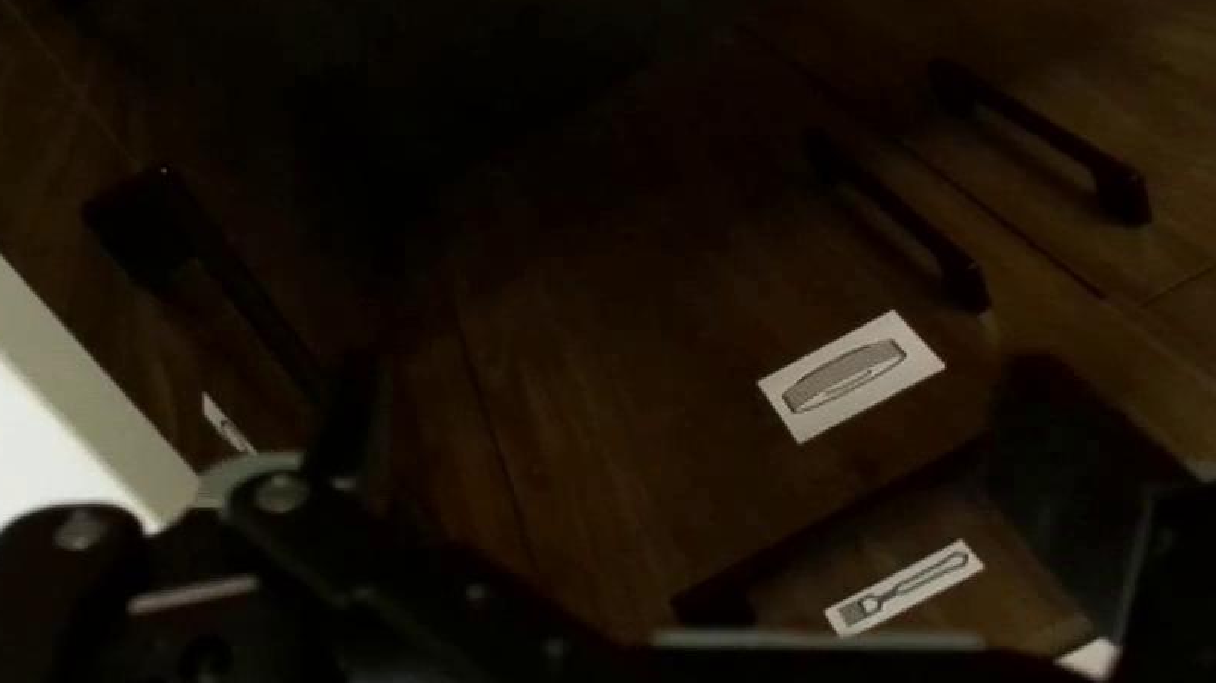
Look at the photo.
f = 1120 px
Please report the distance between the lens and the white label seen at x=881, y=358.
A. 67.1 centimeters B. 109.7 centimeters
A.
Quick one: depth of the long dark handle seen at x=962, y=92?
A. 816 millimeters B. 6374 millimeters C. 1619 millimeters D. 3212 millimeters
A.
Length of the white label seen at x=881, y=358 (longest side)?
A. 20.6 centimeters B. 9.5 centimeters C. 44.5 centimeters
B.
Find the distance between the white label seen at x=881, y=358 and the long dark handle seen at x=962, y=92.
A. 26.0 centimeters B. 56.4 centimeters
A.
